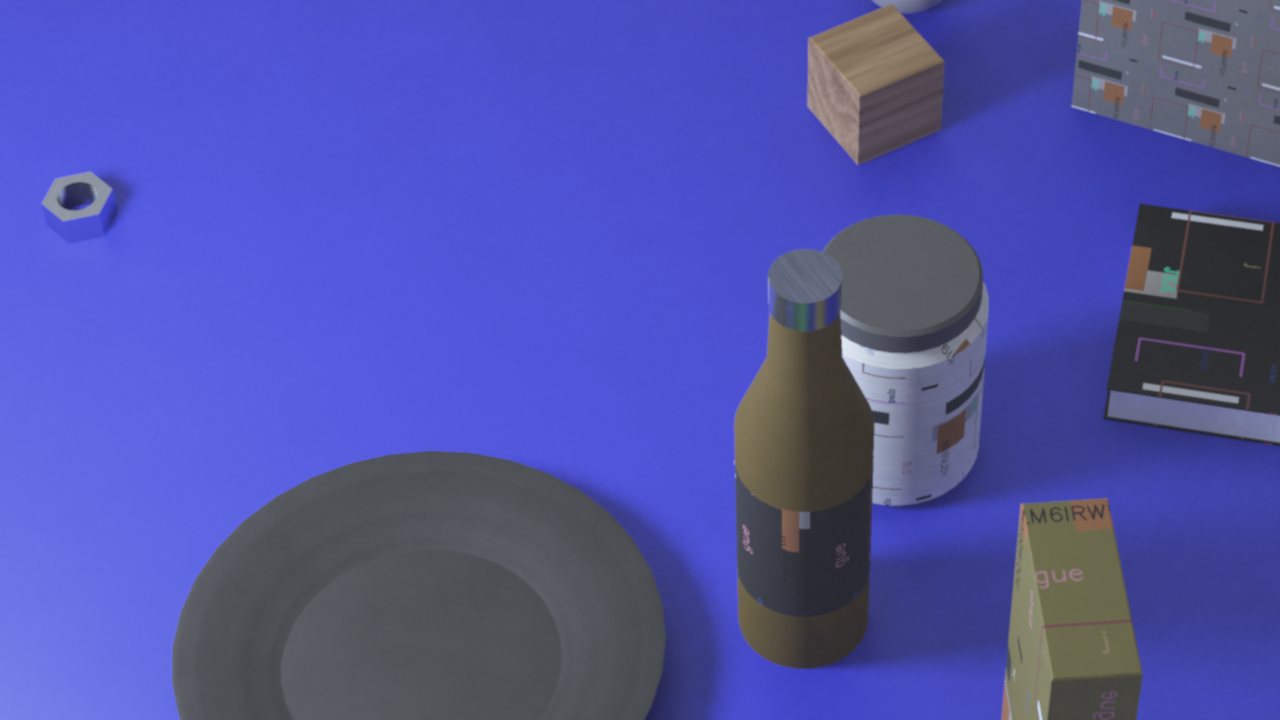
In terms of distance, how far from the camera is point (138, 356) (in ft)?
5.067

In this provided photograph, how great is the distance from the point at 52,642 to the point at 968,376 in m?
0.440

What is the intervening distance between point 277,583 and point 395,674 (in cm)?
7.5

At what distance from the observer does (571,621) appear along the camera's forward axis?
4.653 feet

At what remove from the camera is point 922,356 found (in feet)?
4.537

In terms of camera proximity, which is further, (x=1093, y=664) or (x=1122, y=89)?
(x=1122, y=89)

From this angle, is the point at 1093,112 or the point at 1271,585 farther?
the point at 1093,112

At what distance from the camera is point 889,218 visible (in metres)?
1.417

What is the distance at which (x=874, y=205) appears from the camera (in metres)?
1.594

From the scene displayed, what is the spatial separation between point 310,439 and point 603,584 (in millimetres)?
177

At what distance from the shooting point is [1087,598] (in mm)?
1219

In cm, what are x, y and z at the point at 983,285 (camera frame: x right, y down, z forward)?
(15.7, -3.4, 141.3)

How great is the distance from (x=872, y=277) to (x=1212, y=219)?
24.1 cm

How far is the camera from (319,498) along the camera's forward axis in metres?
1.459

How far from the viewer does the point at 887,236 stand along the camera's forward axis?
1.409m

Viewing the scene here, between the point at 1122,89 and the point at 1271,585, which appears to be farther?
the point at 1122,89

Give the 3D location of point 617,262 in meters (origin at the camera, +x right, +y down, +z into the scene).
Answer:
(-0.011, -0.050, 1.575)
